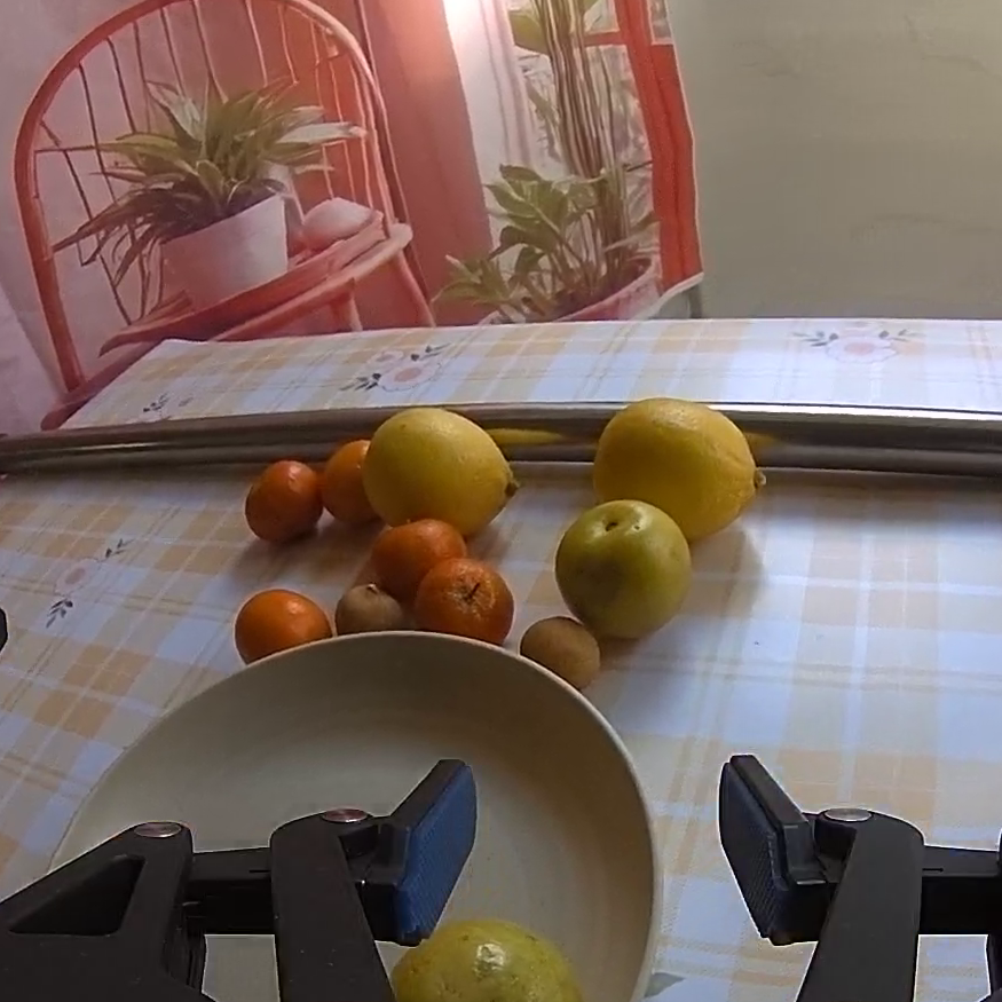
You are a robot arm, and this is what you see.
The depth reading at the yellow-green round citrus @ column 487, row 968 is 0.171 metres.
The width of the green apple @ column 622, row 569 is 0.046 metres.
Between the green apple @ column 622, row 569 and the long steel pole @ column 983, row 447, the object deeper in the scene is the long steel pole.
